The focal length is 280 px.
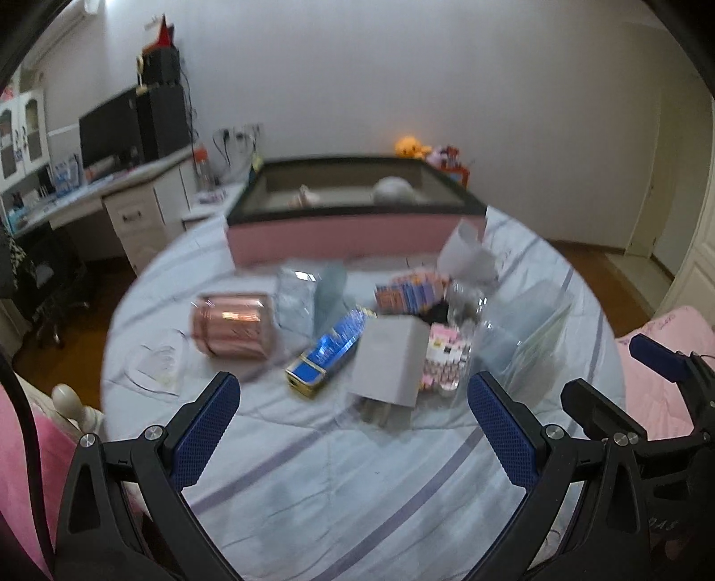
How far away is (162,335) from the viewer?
0.631ft

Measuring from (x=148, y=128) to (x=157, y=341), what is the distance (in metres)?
1.21

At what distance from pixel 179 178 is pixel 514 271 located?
1314mm

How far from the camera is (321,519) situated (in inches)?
4.06

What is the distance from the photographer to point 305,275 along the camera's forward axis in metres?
0.18

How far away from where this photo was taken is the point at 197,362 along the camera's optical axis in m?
0.18

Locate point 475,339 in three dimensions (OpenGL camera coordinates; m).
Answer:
(0.072, -0.026, -0.146)

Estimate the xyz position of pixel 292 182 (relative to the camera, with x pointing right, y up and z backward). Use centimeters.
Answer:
(-9.9, 19.1, -43.5)

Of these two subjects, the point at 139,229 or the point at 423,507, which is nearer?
the point at 423,507

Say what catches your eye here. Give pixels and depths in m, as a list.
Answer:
- striped bed cover (339, 483): 0.119 m
- grey card box (387, 363): 0.147 m
- pink patterned pack (443, 359): 0.159 m

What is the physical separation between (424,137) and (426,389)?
4.834 feet

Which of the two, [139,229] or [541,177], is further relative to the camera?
[541,177]

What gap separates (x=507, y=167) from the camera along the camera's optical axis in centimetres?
138.7

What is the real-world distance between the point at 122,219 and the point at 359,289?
1.19 metres

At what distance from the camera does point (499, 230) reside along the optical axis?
342 millimetres

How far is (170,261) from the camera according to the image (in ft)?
0.92

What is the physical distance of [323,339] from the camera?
184mm
